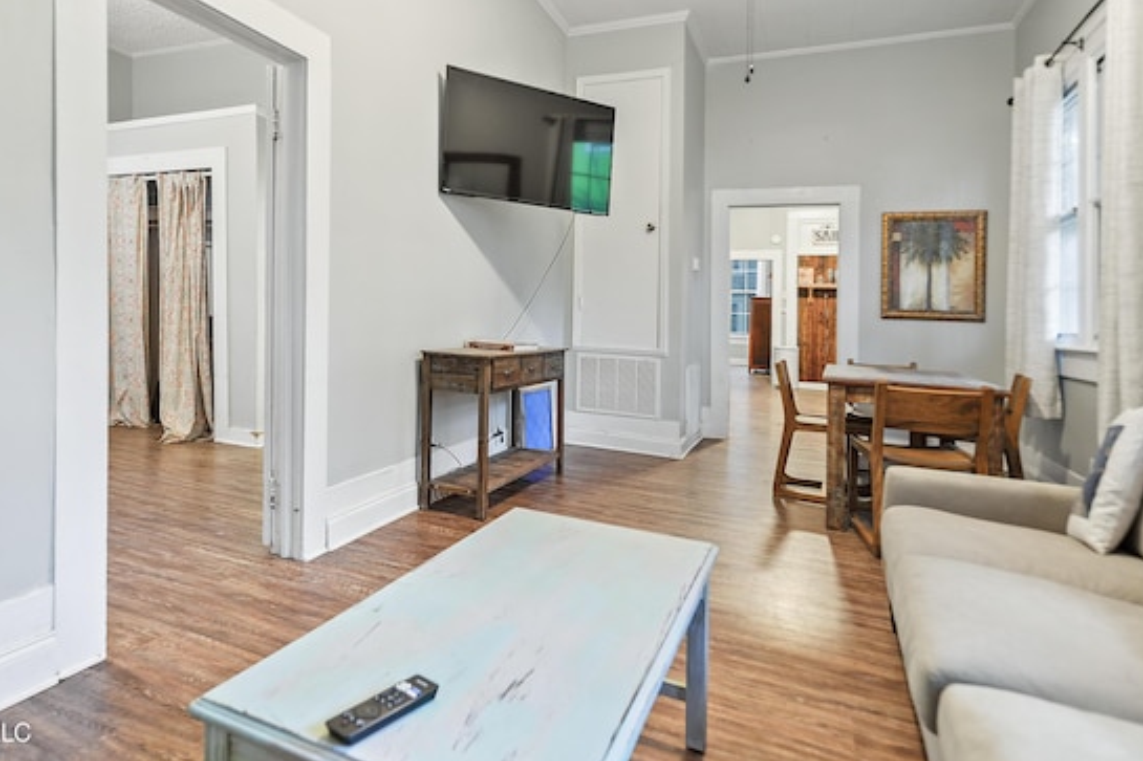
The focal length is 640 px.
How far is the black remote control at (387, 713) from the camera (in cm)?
91.7
